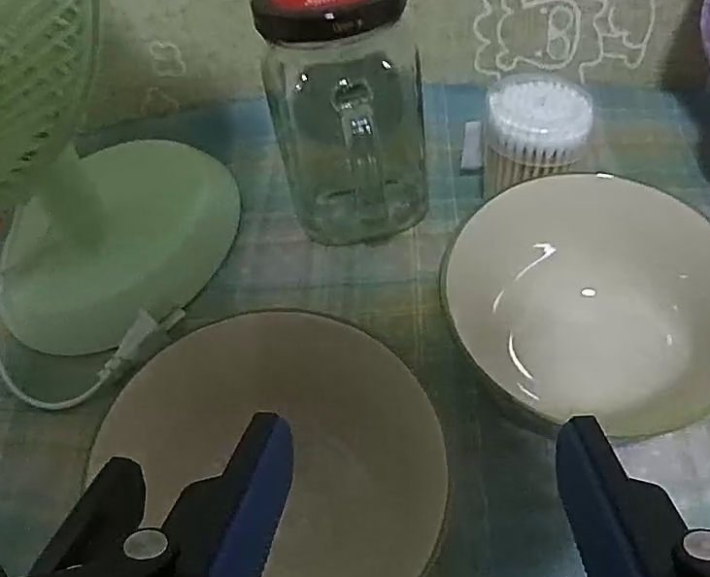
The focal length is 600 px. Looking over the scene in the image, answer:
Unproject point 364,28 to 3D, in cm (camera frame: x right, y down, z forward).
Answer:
(0.2, -10.9, 23.5)

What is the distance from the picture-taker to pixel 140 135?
0.423 m

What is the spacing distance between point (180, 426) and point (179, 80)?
0.943 feet

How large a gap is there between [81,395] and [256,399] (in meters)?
0.126

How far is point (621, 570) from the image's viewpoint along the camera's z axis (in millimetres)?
74

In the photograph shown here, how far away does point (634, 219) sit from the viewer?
0.241 meters

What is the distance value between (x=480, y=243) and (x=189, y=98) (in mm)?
282

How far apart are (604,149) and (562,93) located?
9.3 cm

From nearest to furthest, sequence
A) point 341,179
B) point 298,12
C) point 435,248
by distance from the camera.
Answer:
1. point 298,12
2. point 341,179
3. point 435,248

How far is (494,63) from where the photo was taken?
38.7 cm

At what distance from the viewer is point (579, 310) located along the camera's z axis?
0.254 metres

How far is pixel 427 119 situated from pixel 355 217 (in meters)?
0.116

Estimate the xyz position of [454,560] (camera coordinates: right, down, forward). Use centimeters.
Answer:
(3.7, 10.9, 22.0)

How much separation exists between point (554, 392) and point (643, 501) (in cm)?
15.9

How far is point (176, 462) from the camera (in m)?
0.214

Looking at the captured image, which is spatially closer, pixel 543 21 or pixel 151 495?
pixel 151 495

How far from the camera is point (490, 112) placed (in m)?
0.283

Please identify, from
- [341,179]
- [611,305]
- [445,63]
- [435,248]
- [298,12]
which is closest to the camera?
[298,12]

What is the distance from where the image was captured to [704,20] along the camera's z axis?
0.923 ft

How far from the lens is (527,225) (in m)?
0.249

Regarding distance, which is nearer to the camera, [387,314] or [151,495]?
[151,495]

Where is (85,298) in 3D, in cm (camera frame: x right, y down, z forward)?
(-15.2, 0.6, 31.3)

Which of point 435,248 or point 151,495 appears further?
point 435,248
